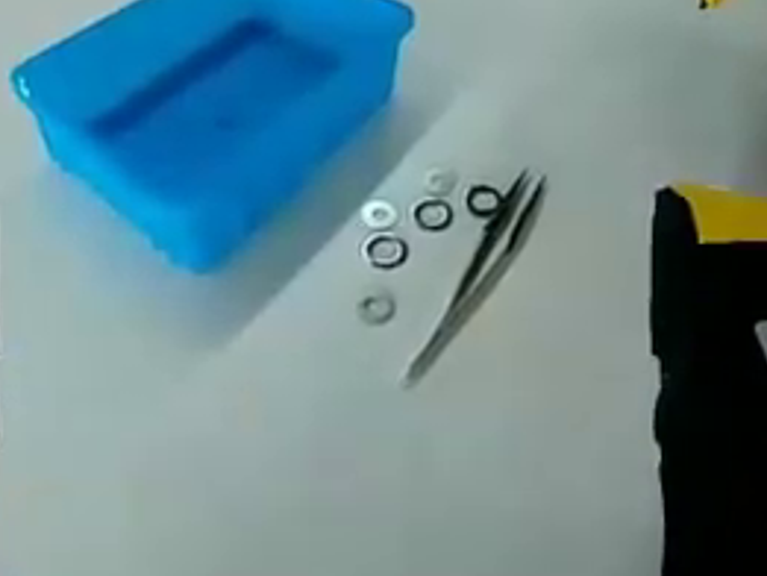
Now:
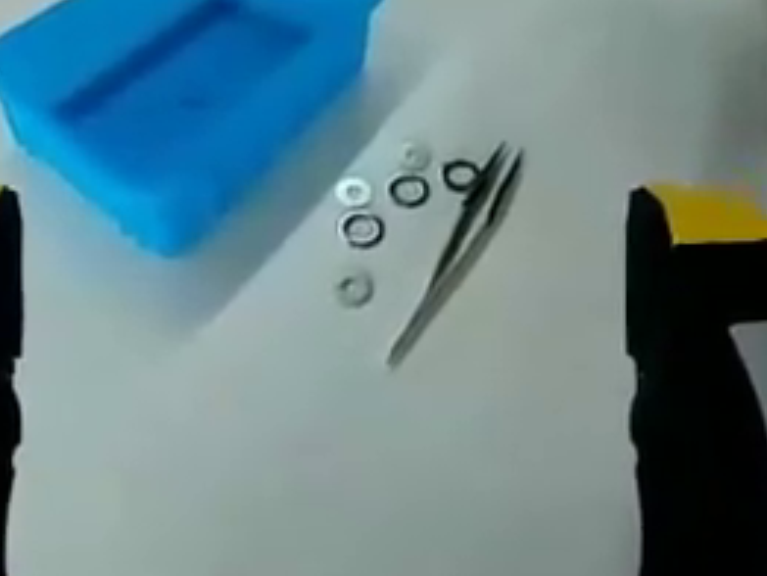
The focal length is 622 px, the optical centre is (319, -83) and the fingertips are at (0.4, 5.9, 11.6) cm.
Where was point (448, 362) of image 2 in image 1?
[468, 379]
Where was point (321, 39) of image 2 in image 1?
[351, 65]
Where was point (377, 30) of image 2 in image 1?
[406, 58]
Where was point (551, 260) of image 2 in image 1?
[572, 281]
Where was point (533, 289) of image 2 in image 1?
[554, 310]
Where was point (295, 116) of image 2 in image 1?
[324, 139]
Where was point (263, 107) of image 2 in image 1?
[293, 129]
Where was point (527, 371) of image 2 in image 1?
[544, 389]
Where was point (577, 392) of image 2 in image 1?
[597, 407]
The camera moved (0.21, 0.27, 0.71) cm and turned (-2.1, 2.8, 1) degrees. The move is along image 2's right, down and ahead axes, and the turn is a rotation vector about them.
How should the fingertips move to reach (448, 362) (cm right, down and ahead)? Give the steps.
In image 1: (468, 379)
Lens distortion: too large to triangulate
Estimated depth ≈ 17.7 cm
Right of the camera ≈ 4.6 cm
Down from the camera ≈ 15.9 cm
From the fingertips = (right, down, depth) − fingertips = (4.6, 15.9, 17.7) − (0.4, 5.9, 11.6) = (4.2, 10.0, 6.1) cm
If I closed now, would that point be between the fingertips? no
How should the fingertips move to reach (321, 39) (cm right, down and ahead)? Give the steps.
In image 1: (351, 65)
Lens distortion: small
Without the rotation = (351, 65) rotated by (2.1, -2.8, -1) degrees = (323, 41)
Disparity in x = 323 − 321 = 2 px, too small to triangulate
Estimated depth ≈ 26.6 cm
Right of the camera = (x − centre x) × depth / focal length = (321 − 319) × 26.6 / 622 = 0.1 cm
Down from the camera = (y − centre y) × depth / focal length = (39 − (-83)) × 26.6 / 622 = 5.2 cm
From the fingertips = (right, down, depth) − fingertips = (0.1, 5.2, 26.6) − (0.4, 5.9, 11.6) = (-0.3, -0.7, 15.0) cm
If I closed now, would that point be between the fingertips? no
